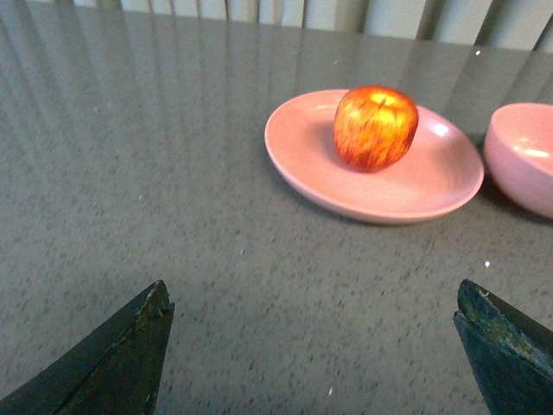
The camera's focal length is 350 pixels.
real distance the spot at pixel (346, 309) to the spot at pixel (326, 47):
19 in.
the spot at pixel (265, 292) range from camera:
9 in.
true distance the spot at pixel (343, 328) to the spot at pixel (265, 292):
2 in.
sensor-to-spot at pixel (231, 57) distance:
20 in.
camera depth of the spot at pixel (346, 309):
9 in.
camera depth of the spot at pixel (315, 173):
12 in.
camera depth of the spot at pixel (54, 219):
10 in.
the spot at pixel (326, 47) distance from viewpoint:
22 in.
